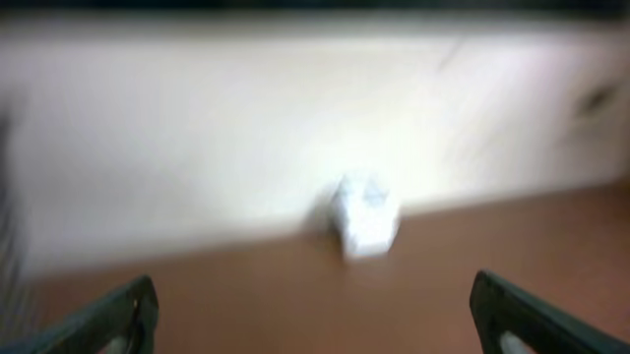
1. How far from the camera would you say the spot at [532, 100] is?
0.743m
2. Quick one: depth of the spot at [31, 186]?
0.531m
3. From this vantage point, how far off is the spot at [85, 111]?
0.524m
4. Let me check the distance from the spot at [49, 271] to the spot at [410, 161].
0.724m
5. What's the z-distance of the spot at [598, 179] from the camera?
0.865m
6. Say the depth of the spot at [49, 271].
0.558m
